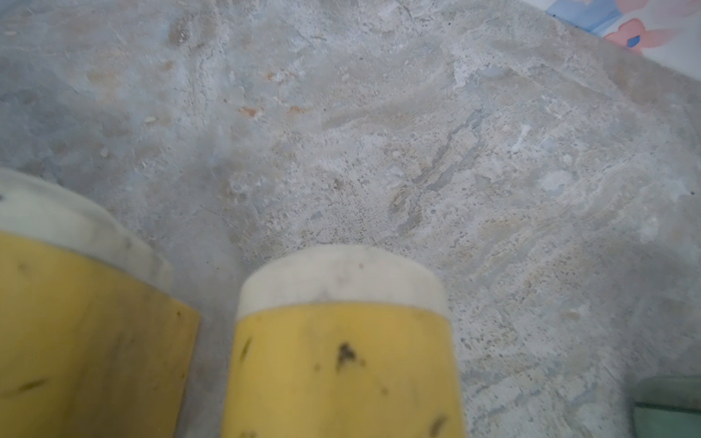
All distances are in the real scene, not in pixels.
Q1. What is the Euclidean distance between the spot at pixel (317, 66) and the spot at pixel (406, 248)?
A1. The spot at pixel (317, 66) and the spot at pixel (406, 248) sit about 11.9 cm from each other.

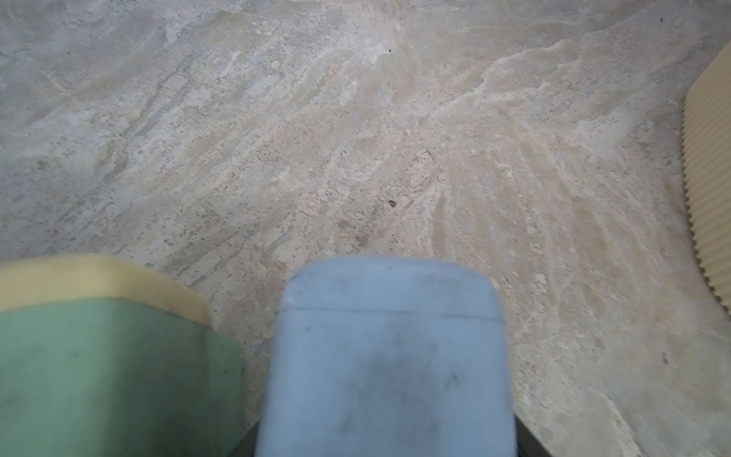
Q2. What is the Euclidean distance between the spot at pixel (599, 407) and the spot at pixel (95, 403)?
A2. The spot at pixel (599, 407) and the spot at pixel (95, 403) sit about 16.7 cm from each other.

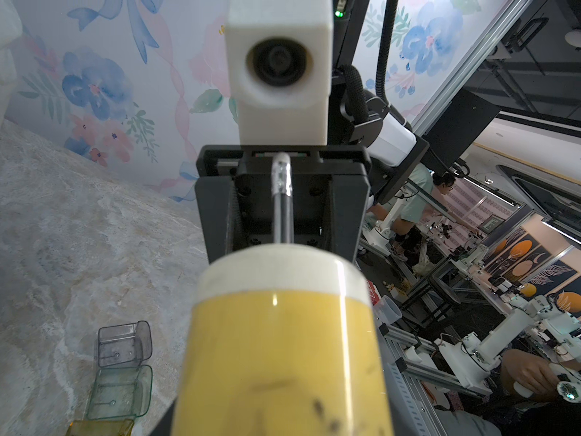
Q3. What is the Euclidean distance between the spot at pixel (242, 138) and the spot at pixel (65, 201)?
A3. The spot at pixel (242, 138) and the spot at pixel (65, 201) sit about 50.6 cm from each other.

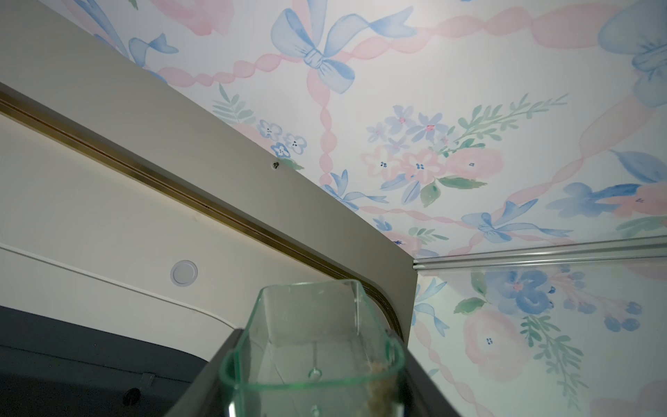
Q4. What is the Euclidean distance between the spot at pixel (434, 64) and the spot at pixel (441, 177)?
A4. The spot at pixel (434, 64) and the spot at pixel (441, 177) sit about 23.4 cm from each other.

